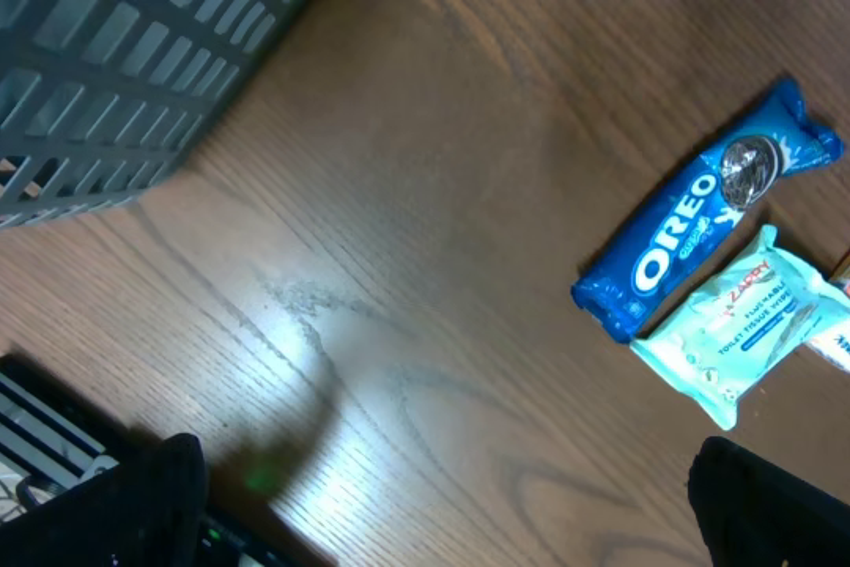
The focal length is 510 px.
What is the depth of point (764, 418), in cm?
37.7
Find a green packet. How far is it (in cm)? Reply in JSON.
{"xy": [767, 304], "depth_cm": 32.2}
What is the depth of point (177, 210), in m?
0.36
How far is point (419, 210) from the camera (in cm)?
35.8
